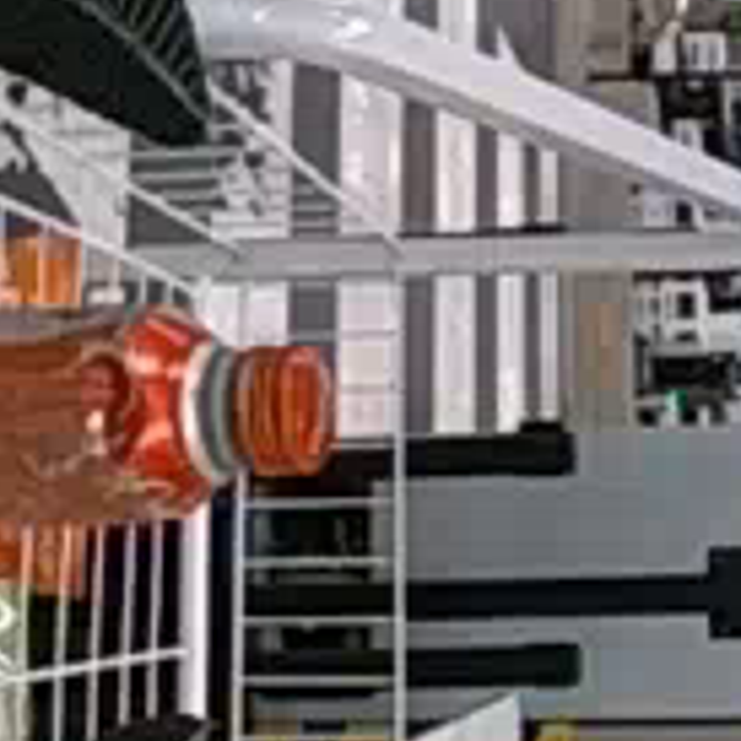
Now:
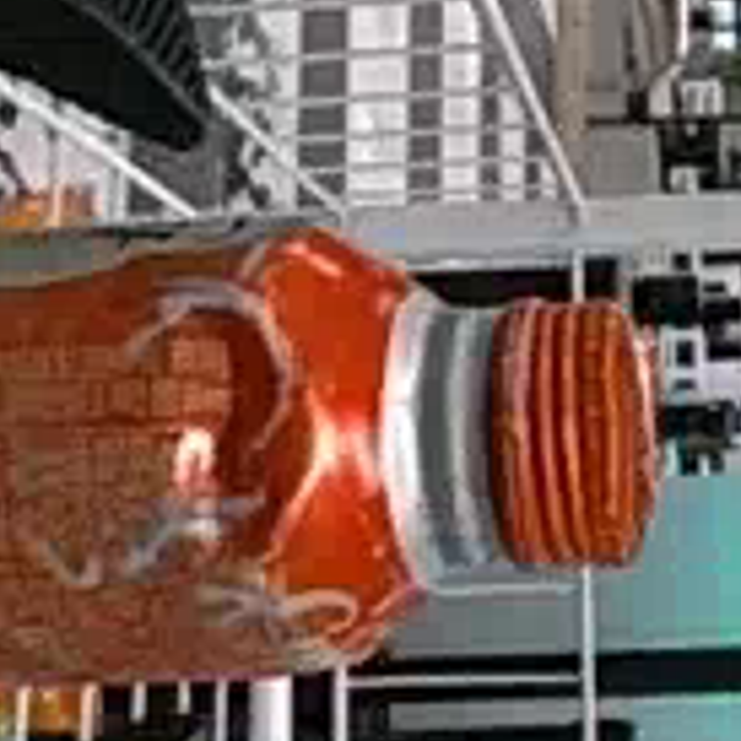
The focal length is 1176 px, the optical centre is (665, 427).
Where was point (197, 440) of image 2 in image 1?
[97, 413]
